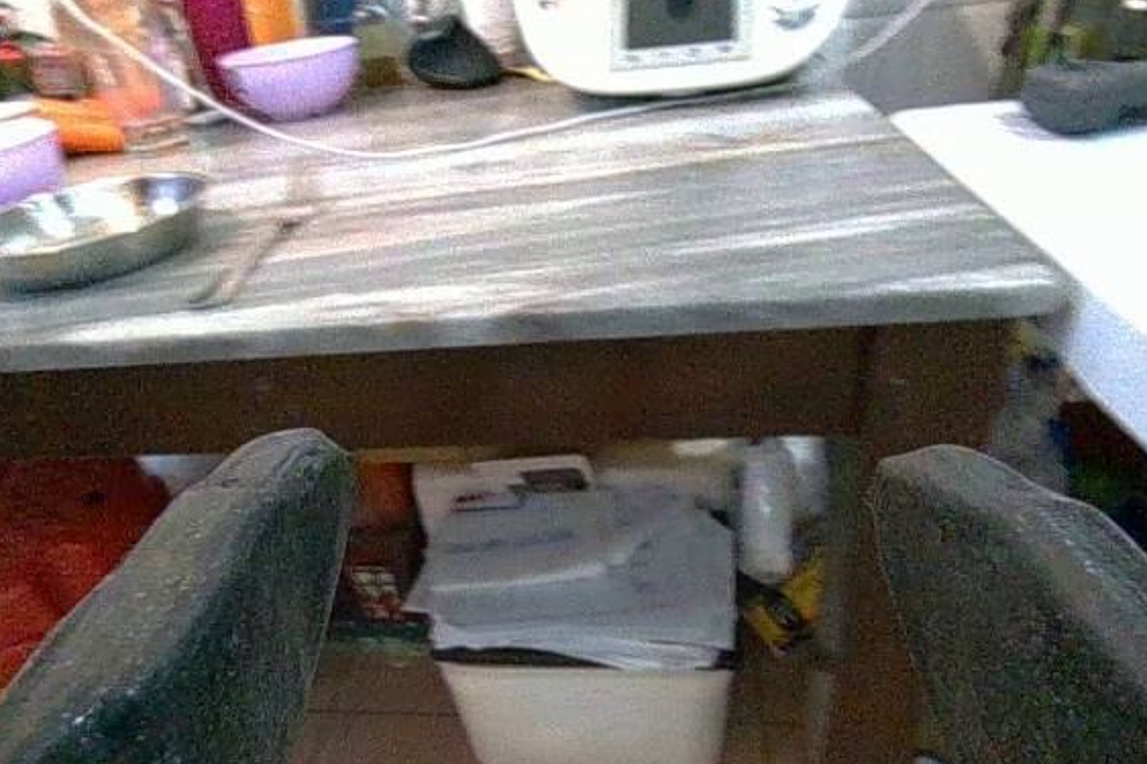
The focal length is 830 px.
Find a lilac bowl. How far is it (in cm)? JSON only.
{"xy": [294, 78], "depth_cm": 79.9}
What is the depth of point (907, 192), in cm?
44.3
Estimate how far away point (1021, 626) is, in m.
0.074
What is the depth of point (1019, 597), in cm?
7.4
